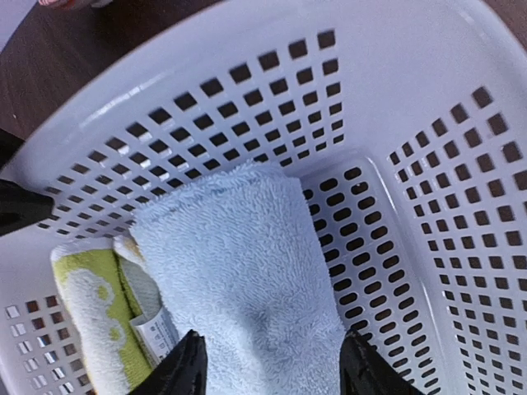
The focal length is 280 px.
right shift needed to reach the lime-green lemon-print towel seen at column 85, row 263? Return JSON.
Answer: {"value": false}
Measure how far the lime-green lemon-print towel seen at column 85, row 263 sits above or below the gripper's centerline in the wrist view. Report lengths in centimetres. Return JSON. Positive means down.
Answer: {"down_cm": -0.8}
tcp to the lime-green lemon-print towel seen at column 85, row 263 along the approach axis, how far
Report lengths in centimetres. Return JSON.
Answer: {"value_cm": 3.2}
